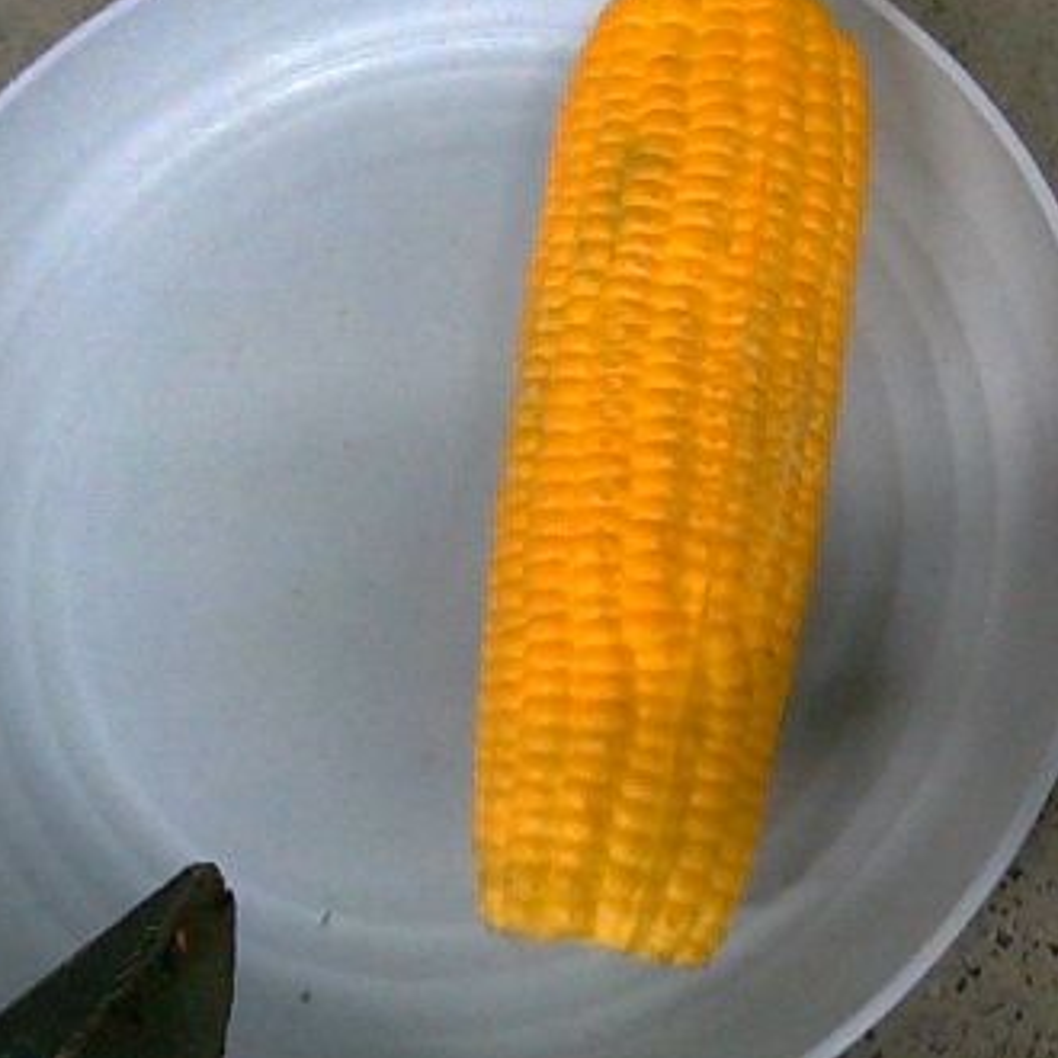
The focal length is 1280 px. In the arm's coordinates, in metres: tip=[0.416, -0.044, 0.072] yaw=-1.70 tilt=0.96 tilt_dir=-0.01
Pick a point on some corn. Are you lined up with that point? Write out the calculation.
Corn: pixel (671, 450)
Going straight down, the gripper lands at: (803, 1018)
Error right in the image: about -0.014 m
Error up in the image: about 0.071 m
Image right, in the arm's axes = (cos(yaw), sin(yaw)) = (cos(-1.70), sin(-1.70)) = (-0.129, -0.992)
Image up, in the arm's axes = (-sin(yaw), cos(yaw)) = (0.992, -0.129)
Move = error right * image right + error up * image up = -0.014 * (-0.129, -0.992) + 0.071 * (0.992, -0.129) = (0.072, 0.005) m
New position = tip + move = (0.416, -0.044) + (0.072, 0.005) = (0.488, -0.039) m
Distance to move = sqrt(0.072^2 + 0.005^2) = 0.072 m
Lined up (within 0.02 m)? 0.072 >= 0.02, so no
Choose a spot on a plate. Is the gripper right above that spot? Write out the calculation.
Plate: pixel (107, 530)
Going straight down, the gripper lands at: (803, 1018)
Error right in the image: about -0.125 m
Error up in the image: about 0.088 m
Image right, in the arm's axes = (cos(yaw), sin(yaw)) = (cos(-1.70), sin(-1.70)) = (-0.129, -0.992)
Image up, in the arm's axes = (-sin(yaw), cos(yaw)) = (0.992, -0.129)
Move = error right * image right + error up * image up = -0.125 * (-0.129, -0.992) + 0.088 * (0.992, -0.129) = (0.103, 0.113) m
New position = tip + move = (0.416, -0.044) + (0.103, 0.113) = (0.519, 0.069) m
Distance to move = sqrt(0.103^2 + 0.113^2) = 0.153 m
Lined up (within 0.02 m)? 0.153 >= 0.02, so no
